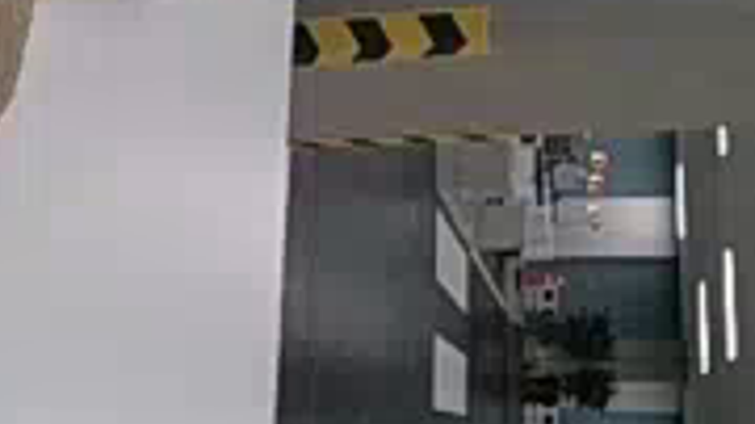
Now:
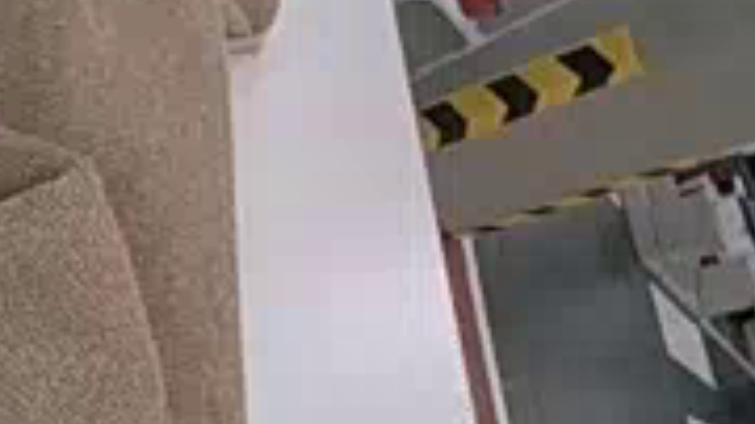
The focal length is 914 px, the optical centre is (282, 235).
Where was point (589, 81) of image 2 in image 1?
[440, 47]
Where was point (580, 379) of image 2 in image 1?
[354, 292]
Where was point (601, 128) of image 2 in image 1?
[440, 89]
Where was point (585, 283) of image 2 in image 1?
[382, 202]
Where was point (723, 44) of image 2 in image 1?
[564, 49]
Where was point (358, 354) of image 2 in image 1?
out of view
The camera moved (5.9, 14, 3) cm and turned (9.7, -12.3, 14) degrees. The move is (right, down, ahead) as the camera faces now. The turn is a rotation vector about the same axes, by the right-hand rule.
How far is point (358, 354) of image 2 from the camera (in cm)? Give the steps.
In image 1: out of view, so can't triangulate
Depth by eye ~ 44.3 cm
